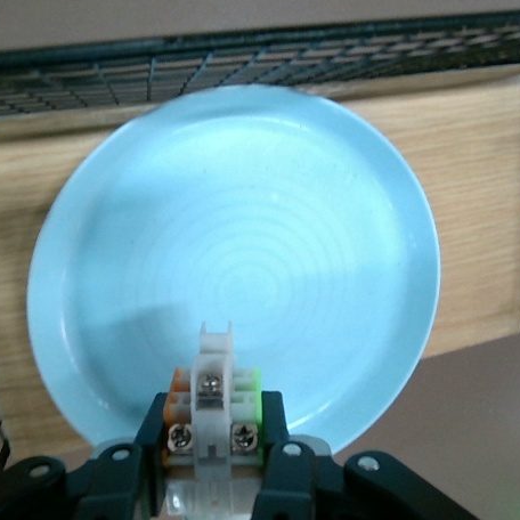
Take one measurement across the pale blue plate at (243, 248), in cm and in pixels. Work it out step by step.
True size ≈ 18.8 cm
Edge pixels: (32, 261), (440, 273)
Apparent size = sqrt((440 - 32)^2 + (273 - 261)^2) = 408 px
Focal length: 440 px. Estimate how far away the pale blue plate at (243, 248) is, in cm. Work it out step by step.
Distance = focal length * true size / apparent size = 440 * 18.8 / 408 = 20.3 cm
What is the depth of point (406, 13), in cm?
36.1
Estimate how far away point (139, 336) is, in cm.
20.3
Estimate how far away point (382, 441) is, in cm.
47.2
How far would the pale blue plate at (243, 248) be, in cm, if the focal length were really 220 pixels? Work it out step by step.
Distance = focal length * true size / apparent size = 220 * 18.8 / 408 = 10.1 cm
